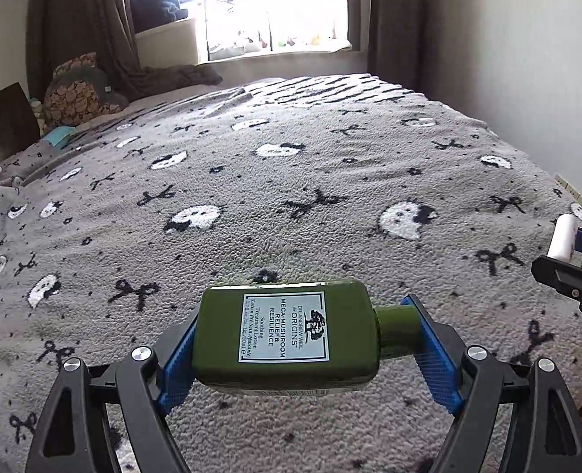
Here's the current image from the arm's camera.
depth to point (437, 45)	127.5 centimetres
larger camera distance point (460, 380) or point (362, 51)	point (362, 51)
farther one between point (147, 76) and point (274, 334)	point (147, 76)
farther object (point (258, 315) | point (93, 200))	point (93, 200)
